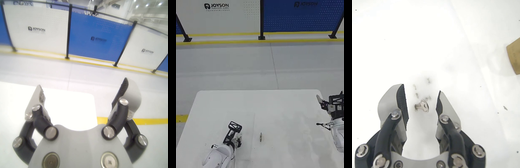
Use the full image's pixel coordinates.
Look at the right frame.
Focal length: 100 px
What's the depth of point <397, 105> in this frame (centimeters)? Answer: 9.4
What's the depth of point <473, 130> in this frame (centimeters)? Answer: 15.0
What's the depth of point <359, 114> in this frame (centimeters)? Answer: 15.5
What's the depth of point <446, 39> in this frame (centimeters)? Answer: 16.5
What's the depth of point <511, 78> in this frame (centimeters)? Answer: 15.9
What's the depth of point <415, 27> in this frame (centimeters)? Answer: 16.9
